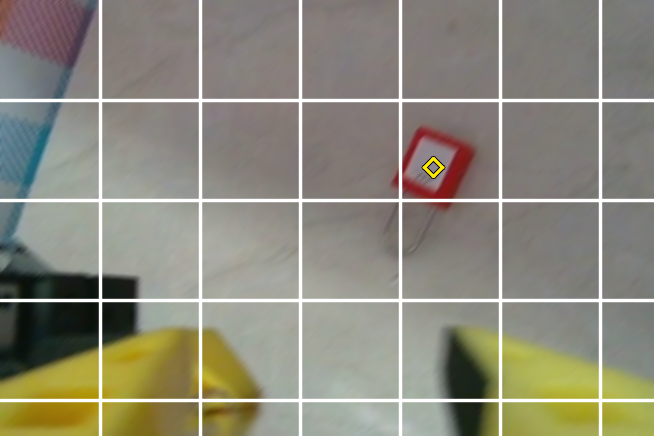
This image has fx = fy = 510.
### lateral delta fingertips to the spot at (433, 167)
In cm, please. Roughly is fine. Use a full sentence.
The off-center distance of the spot at (433, 167) from the gripper centerline is 8 centimetres right.

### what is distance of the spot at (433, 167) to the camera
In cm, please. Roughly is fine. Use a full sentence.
The distance between the camera and the spot at (433, 167) comes out to 34 centimetres.

